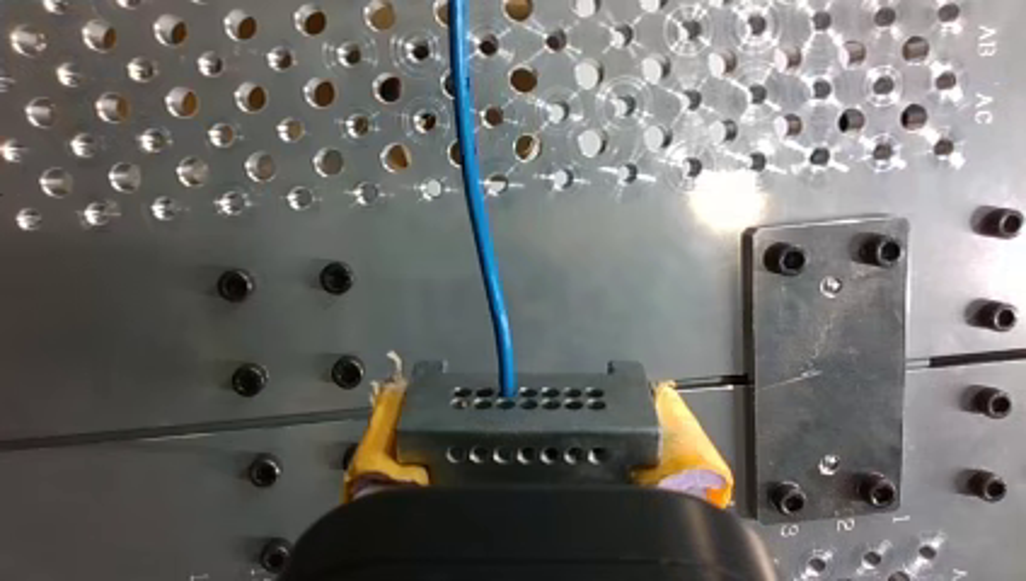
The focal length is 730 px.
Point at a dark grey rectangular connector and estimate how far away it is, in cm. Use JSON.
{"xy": [572, 432], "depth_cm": 11.0}
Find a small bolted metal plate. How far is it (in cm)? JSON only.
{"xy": [823, 311], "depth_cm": 23.2}
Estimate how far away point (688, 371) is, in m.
0.238
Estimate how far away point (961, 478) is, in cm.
25.2
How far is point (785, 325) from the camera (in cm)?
23.3
